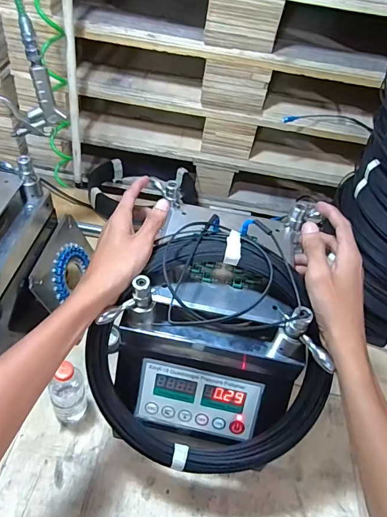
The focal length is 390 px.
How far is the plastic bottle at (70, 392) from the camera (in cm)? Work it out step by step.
Endpoints: (60, 365), (78, 421)
True size ≈ 8.8 cm
Size in the image = √((78 - 60)² + (421 - 365)²) = 59 px
Depth = focal length · true size / size in the image = 390 · 8.8 / 59 = 58.2 cm
